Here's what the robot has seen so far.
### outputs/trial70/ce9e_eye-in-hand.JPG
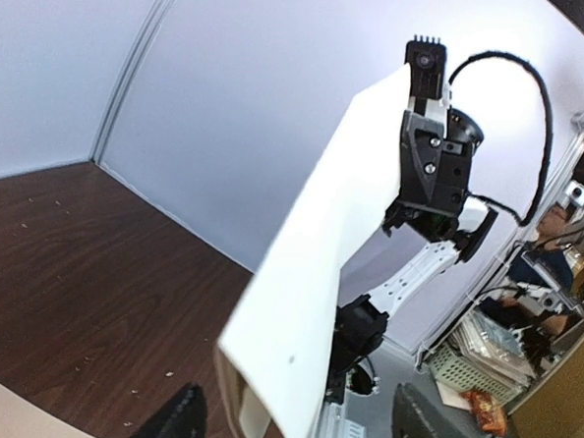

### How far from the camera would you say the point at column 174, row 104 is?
741 millimeters

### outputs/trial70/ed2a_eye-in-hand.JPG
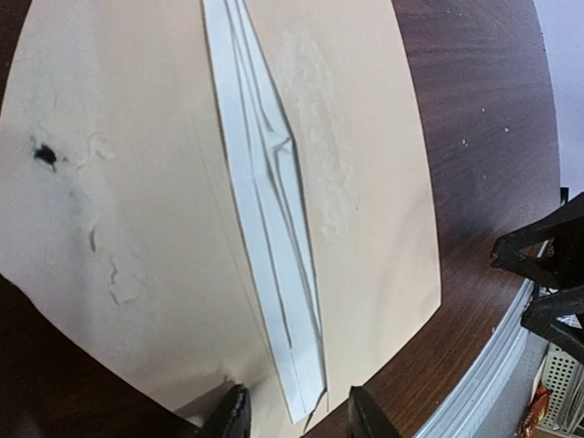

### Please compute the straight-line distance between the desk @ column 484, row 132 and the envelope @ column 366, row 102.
138 millimeters

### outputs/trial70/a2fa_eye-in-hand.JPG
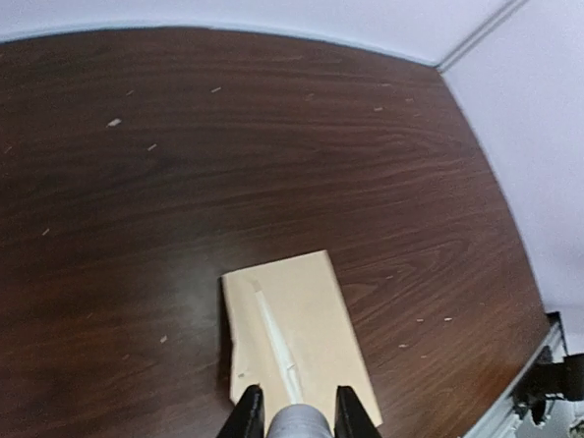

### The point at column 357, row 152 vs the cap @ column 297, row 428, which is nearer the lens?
the cap @ column 297, row 428

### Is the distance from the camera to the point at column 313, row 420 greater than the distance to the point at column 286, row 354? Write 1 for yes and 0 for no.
0

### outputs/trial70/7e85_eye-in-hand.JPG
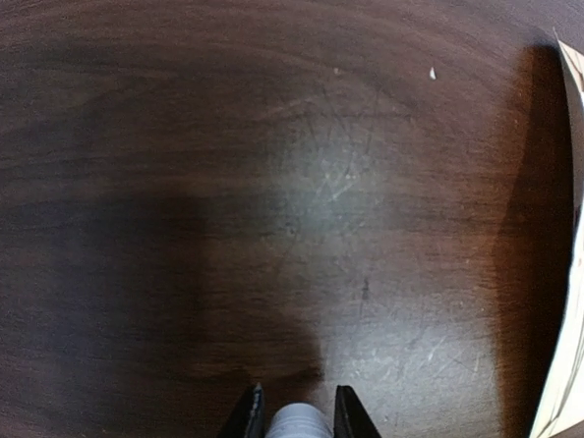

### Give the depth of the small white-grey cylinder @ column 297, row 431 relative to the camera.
78 millimeters

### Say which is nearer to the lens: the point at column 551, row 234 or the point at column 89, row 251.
the point at column 89, row 251

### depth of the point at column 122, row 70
95 millimeters

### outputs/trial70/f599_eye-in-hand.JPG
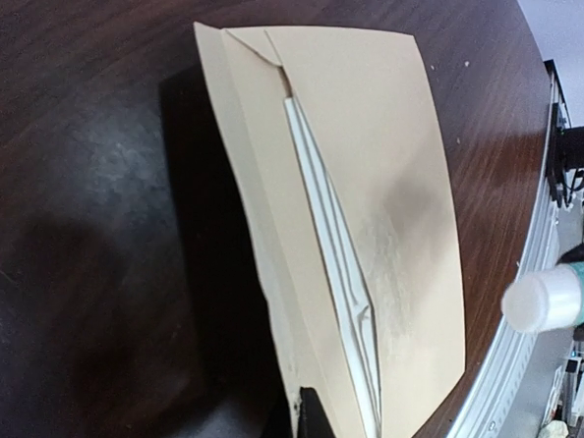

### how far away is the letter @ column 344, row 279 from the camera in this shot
125 millimeters

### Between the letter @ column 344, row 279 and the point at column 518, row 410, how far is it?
366 millimeters

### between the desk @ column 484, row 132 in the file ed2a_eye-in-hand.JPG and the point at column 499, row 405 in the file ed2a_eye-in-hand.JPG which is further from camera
the point at column 499, row 405 in the file ed2a_eye-in-hand.JPG

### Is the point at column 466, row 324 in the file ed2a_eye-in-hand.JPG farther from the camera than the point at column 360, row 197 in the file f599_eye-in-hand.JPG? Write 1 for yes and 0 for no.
1

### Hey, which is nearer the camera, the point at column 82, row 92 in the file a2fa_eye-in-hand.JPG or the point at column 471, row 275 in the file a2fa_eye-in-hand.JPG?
the point at column 82, row 92 in the file a2fa_eye-in-hand.JPG

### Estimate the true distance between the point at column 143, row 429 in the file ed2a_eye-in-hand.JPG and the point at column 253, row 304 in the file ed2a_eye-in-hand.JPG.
54 millimeters

